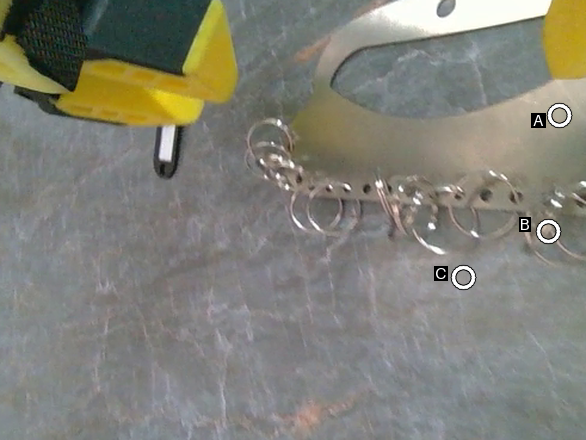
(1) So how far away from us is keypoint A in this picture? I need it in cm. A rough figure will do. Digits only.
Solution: 15
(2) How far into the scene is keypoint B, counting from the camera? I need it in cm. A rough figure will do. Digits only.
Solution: 15
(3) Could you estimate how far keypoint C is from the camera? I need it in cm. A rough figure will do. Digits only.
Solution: 16
